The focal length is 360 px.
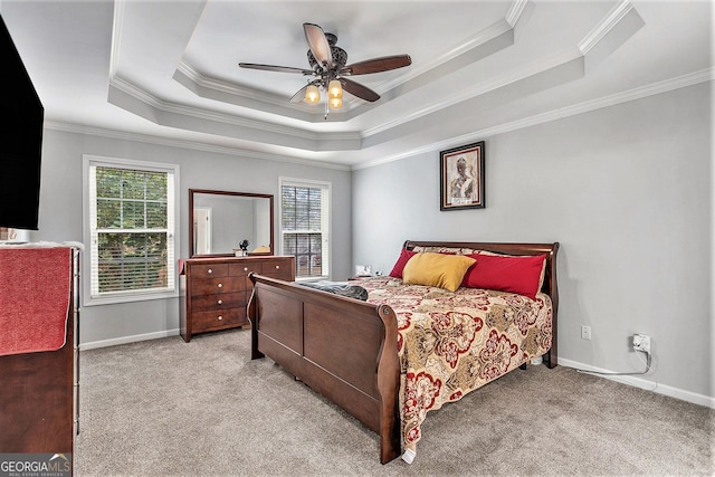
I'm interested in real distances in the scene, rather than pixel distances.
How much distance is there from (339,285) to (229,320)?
209cm

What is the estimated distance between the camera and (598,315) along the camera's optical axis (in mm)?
3029

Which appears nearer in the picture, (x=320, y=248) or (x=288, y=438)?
(x=288, y=438)

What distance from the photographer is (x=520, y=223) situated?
3.57 meters

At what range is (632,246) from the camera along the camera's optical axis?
9.25 feet

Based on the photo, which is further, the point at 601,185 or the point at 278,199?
the point at 278,199

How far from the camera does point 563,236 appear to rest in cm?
324

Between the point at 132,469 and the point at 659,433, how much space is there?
2.93 m

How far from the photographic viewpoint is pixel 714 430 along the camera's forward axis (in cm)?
215

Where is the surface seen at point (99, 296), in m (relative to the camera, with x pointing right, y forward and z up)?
(-2.72, 3.79, -0.61)

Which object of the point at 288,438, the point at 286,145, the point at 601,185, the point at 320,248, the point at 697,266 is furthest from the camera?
the point at 320,248

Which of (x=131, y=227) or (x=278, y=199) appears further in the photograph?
(x=278, y=199)

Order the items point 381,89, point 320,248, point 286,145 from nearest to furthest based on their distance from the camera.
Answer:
1. point 381,89
2. point 286,145
3. point 320,248

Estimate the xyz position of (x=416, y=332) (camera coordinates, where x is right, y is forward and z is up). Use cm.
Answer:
(33, 201, -53)

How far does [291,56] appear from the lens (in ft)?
9.79

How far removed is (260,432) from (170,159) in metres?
3.34

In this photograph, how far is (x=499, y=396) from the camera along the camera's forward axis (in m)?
2.62

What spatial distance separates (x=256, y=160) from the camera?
15.9ft

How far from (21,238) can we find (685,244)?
5403 millimetres

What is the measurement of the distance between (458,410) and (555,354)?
139 cm

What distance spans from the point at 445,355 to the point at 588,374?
1.71 m

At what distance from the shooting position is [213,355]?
3469 millimetres

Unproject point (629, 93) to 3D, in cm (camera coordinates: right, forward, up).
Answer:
(212, 280, 113)
